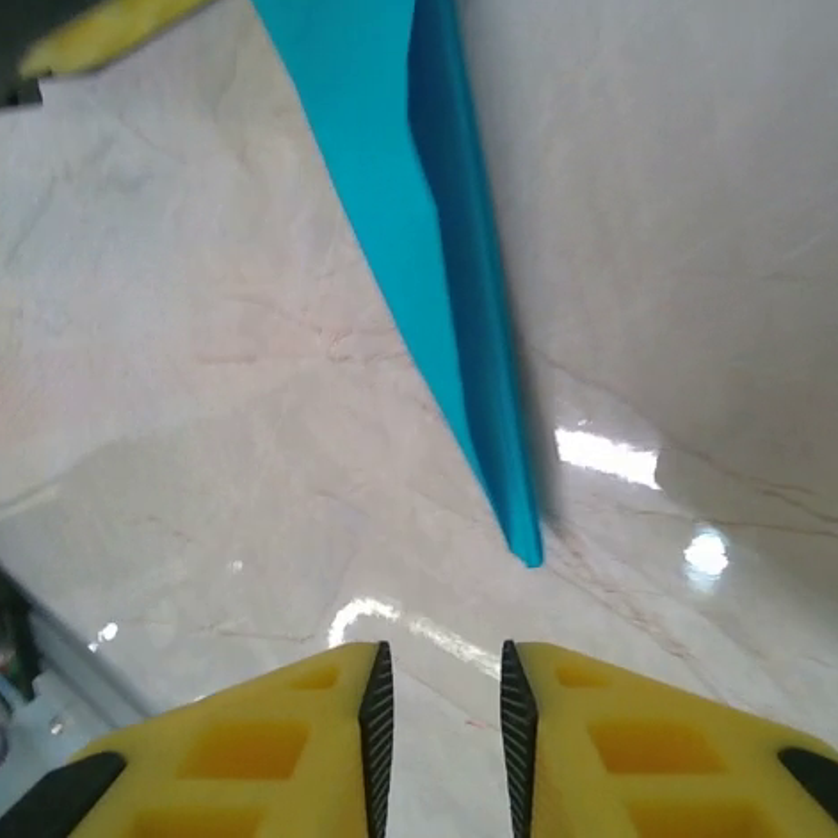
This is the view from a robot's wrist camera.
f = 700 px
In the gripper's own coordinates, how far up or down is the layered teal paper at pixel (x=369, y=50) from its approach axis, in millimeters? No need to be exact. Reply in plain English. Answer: Move 76 mm up.
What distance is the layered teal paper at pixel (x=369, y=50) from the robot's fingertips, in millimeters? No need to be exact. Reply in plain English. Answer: 101 mm.
